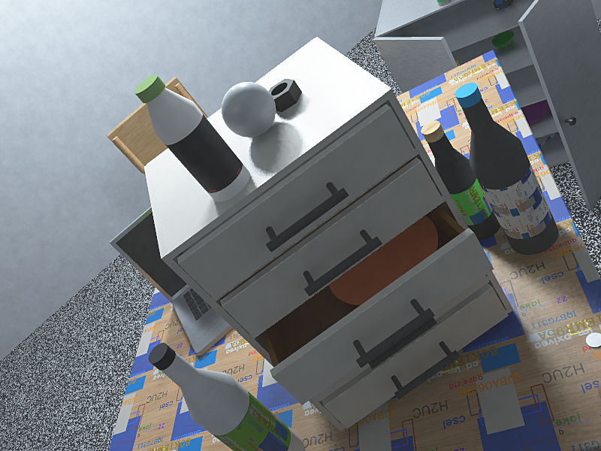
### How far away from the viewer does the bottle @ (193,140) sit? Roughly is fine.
Roughly 0.6 m.

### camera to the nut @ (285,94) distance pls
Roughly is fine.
Roughly 0.7 m from the viewpoint.

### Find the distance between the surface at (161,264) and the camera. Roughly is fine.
The surface at (161,264) sits about 1.3 m away.

